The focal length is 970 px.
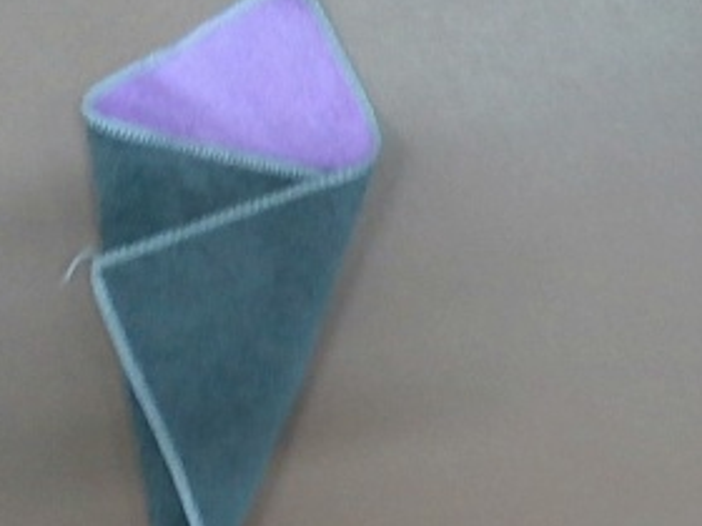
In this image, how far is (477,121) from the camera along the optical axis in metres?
0.444

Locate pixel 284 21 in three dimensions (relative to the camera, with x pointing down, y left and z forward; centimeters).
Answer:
(-10.4, 2.9, 43.6)

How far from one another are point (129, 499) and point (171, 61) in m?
0.212

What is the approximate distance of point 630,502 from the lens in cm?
47.5

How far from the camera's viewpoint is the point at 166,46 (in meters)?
0.439

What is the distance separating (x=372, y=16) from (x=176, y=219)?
12.4 cm

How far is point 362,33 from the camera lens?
1.436 ft

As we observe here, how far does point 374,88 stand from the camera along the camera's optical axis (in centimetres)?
44.2

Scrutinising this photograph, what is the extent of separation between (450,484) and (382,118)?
7.07 inches

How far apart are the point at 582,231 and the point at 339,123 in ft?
0.400

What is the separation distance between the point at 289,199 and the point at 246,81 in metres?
0.054

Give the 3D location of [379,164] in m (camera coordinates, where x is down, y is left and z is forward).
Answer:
(-0.044, -0.013, 0.447)

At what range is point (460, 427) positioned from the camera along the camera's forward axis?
1.538 ft

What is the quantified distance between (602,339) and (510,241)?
0.066m

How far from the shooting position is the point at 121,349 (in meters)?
0.453

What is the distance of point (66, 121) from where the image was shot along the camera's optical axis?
444 millimetres

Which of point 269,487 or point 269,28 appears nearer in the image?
point 269,28

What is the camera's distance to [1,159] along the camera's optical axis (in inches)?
17.60

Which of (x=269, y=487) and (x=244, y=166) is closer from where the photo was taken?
(x=244, y=166)

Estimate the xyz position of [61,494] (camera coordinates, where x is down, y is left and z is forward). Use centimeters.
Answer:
(11.6, 14.5, 47.5)
